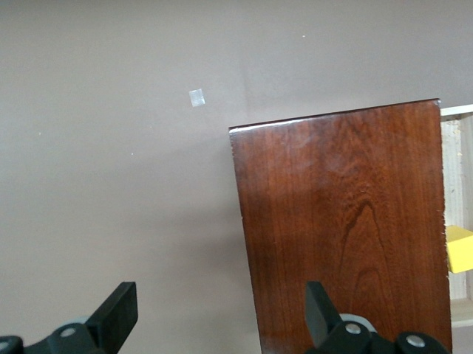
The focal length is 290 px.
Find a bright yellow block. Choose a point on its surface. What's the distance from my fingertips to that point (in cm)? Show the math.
Where the fingertips would meet: pixel (220, 288), depth: about 16.4 cm
Bright yellow block: pixel (459, 237), depth: about 41.0 cm
Ahead = object depth - fingertip depth = 41.0 - 16.4 = 24.6 cm
Right of the fingertips: about 32.9 cm
Down from the fingertips: about 2.1 cm
Total distance = sqrt(ahead^2 + right^2 + down^2) = sqrt(24.6^2 + 32.9^2 + 2.1^2) = 41.1 cm
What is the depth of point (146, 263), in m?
0.59
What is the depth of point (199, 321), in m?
0.61
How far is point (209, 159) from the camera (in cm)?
56.1
